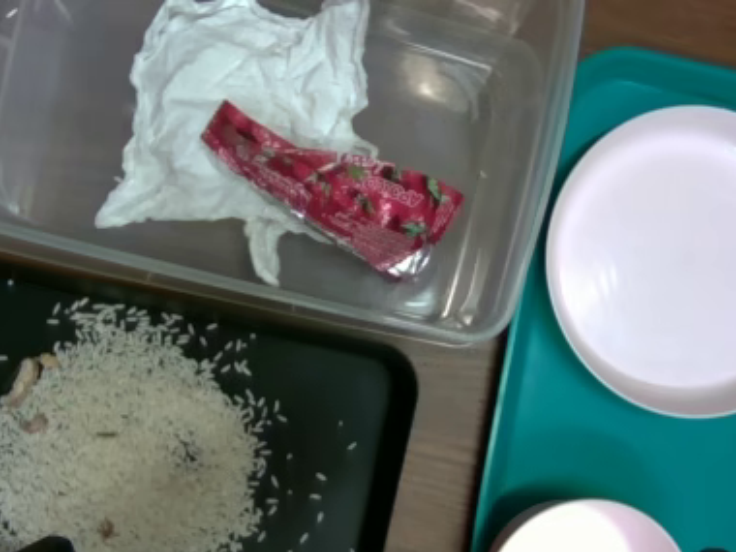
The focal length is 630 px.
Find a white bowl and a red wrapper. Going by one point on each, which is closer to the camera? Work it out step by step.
White bowl: at (696, 248), depth ≈ 39.1 cm
Red wrapper: at (380, 206), depth ≈ 33.8 cm
Comparison: 33.8 < 39.1
Closer: red wrapper
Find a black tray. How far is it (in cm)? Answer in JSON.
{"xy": [341, 378], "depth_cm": 37.5}
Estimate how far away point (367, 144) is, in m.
0.35
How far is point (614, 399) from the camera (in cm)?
39.1
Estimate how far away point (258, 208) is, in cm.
33.5
